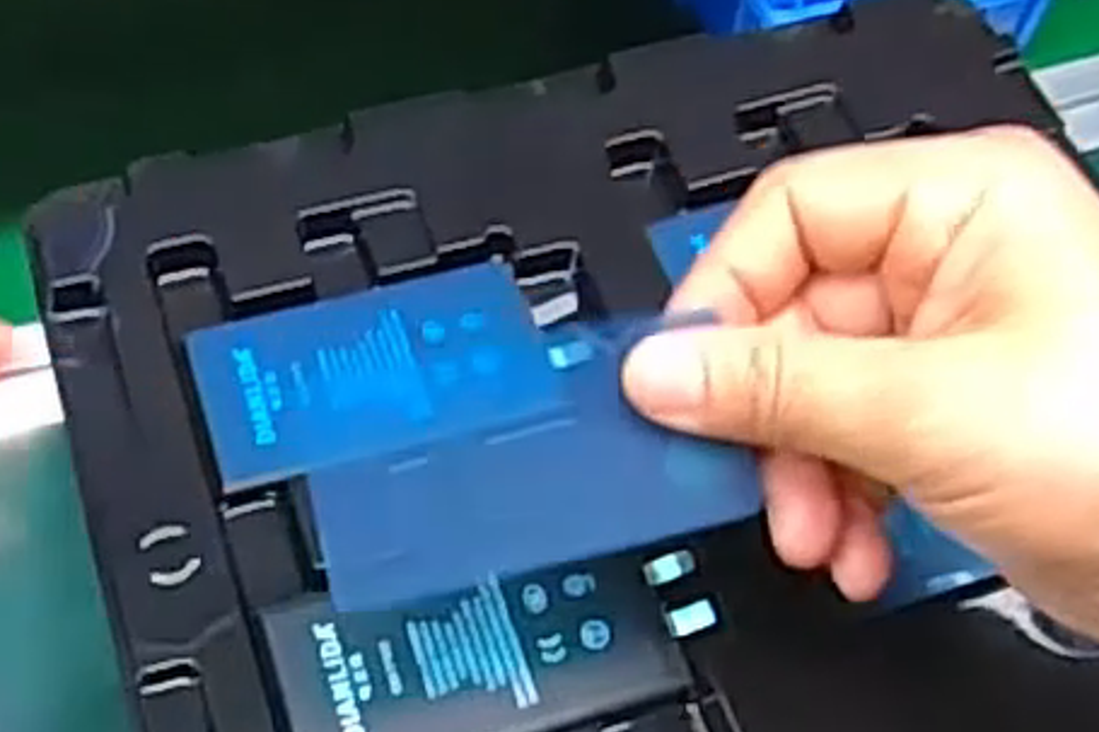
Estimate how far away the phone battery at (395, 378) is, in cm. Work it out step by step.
Edge pixels: (205, 420), (545, 335)
Real size ≈ 8.4 cm
Size in pixels = √((545 − 205)² + (420 − 335)²) = 350 px
Focal length ≈ 1500 px
Depth = focal length × real size ÷ size in pixels = 1500 × 8.4 ÷ 350 = 36.0 cm
